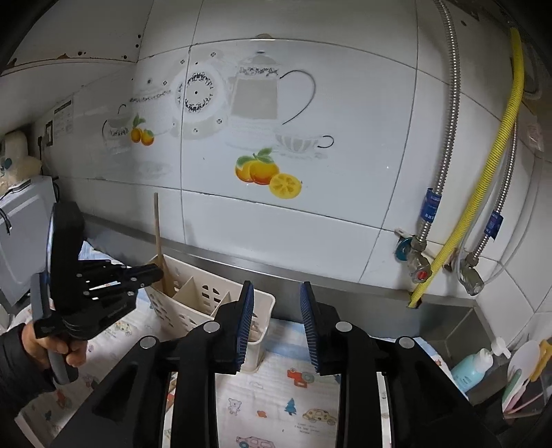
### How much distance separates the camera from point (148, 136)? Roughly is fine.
Along the camera's viewing axis, point (148, 136) is 296 mm out.

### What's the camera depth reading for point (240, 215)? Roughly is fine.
Seen from the camera, point (240, 215) lies at a depth of 335 mm.

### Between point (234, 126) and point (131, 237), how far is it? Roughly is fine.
Between point (131, 237) and point (234, 126), the distance is 316 mm.

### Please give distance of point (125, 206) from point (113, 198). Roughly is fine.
Point (113, 198) lies at a distance from point (125, 206) of about 48 mm.

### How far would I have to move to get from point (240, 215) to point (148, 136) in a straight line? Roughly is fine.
Going straight from point (240, 215) to point (148, 136) covers 222 mm.

